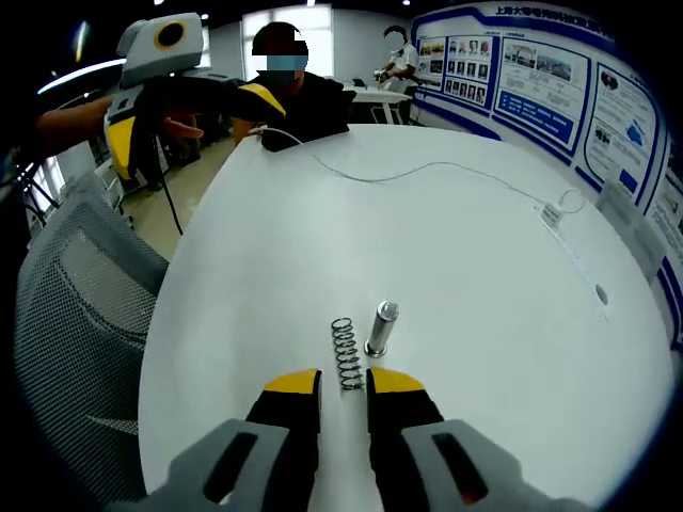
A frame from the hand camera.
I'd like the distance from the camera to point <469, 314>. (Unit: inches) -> Approximately 6.8 inches
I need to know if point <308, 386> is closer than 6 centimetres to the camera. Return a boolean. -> False
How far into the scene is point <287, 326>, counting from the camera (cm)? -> Approximately 16.7 centimetres
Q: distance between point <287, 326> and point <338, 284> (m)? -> Approximately 0.058 metres
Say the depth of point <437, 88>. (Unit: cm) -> Approximately 257.3 centimetres
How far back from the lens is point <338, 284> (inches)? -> Approximately 7.7 inches
